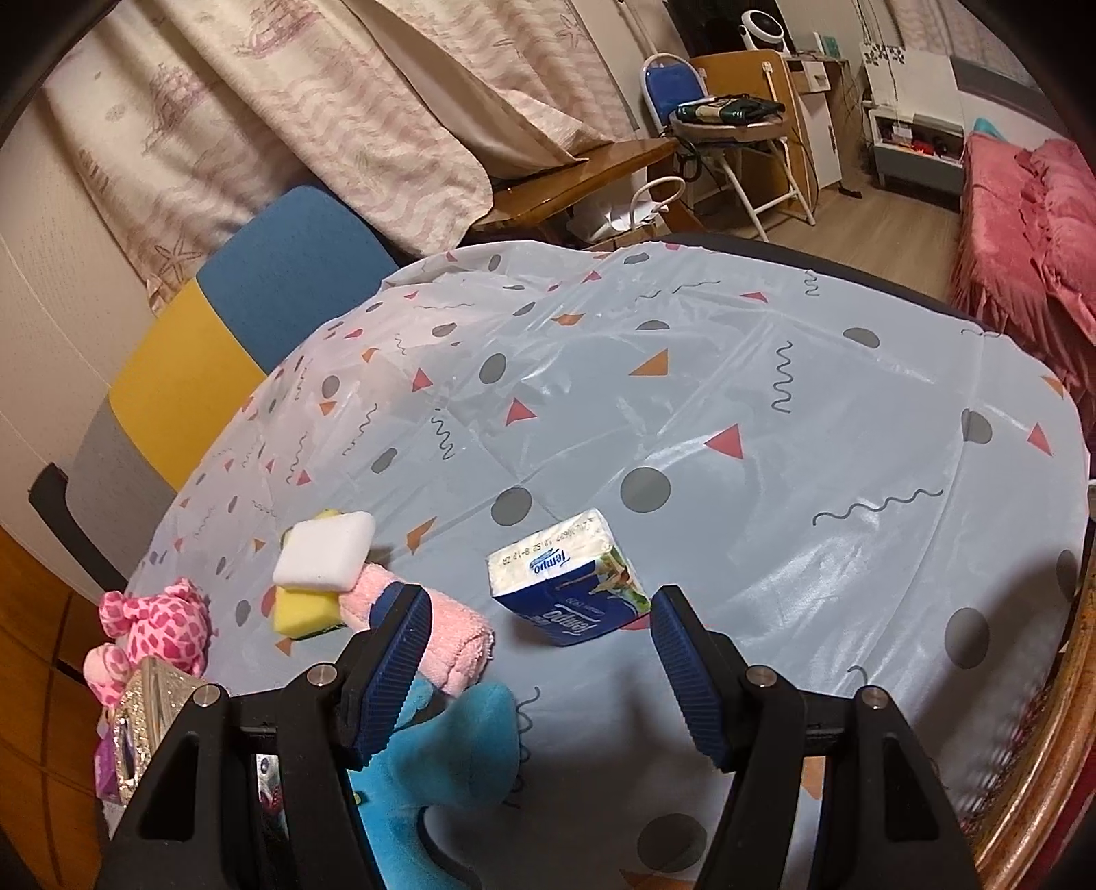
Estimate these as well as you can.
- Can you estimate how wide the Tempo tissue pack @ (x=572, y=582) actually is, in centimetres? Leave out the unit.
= 5.3
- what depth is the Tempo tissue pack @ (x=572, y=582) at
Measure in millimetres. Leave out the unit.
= 161
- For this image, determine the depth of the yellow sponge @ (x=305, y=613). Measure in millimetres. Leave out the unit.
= 275
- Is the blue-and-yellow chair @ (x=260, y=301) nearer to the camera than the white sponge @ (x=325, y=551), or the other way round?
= white sponge
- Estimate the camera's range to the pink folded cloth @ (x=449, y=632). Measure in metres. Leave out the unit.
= 0.209
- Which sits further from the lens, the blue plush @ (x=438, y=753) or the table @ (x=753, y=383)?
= table
